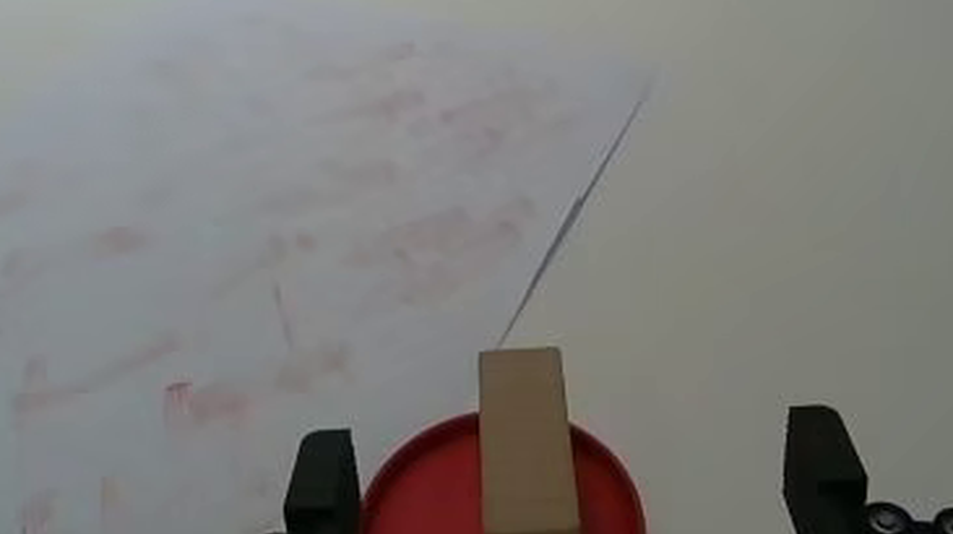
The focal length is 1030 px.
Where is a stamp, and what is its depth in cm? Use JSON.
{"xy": [529, 472], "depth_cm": 20.8}
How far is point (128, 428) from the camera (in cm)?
26.8
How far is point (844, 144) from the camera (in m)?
0.34
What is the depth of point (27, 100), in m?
0.37
